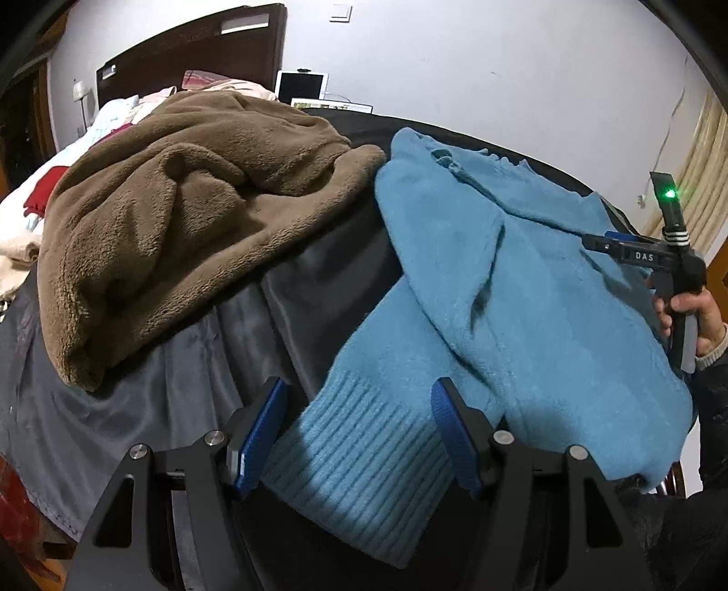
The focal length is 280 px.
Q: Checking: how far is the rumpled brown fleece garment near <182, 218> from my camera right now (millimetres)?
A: 138 millimetres
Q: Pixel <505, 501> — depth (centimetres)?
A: 5.0 centimetres
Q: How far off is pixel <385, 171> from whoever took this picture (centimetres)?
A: 24.1 centimetres
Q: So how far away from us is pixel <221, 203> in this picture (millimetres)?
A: 152 millimetres
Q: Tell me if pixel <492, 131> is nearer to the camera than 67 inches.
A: yes
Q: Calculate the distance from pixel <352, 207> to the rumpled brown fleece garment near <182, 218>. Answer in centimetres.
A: 13.7 centimetres
